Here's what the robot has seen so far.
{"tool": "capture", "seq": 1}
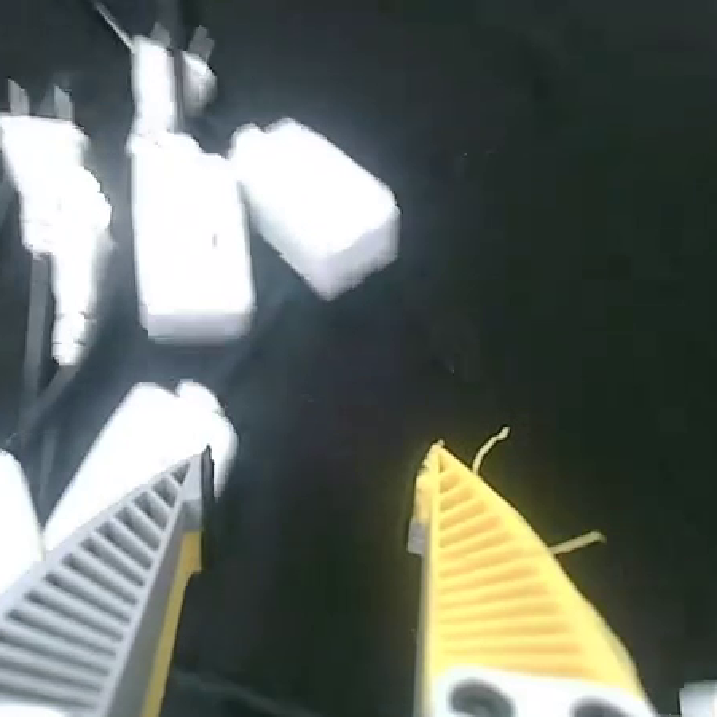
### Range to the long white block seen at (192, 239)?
roughly 207 mm

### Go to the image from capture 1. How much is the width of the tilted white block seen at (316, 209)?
roughly 37 mm

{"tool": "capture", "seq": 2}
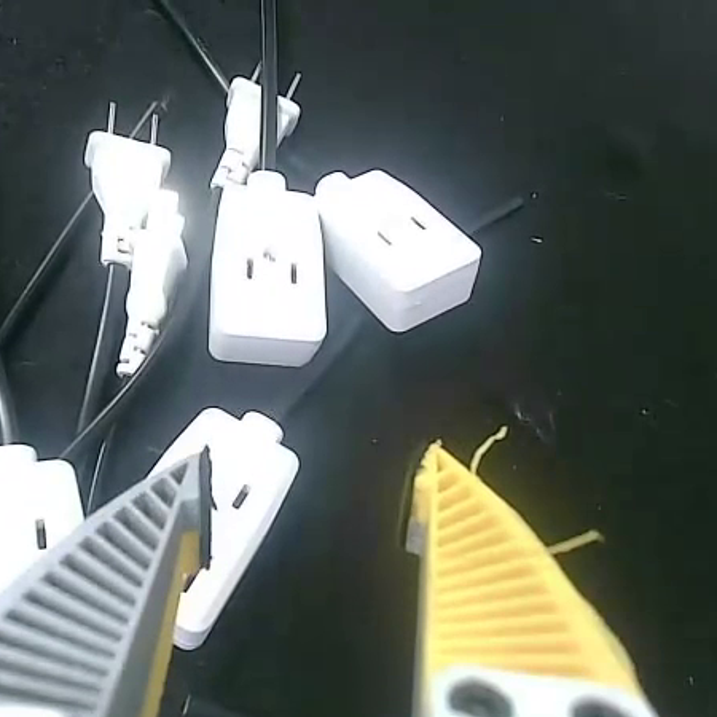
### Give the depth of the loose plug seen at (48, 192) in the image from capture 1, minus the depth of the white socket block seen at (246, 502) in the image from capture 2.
48 mm

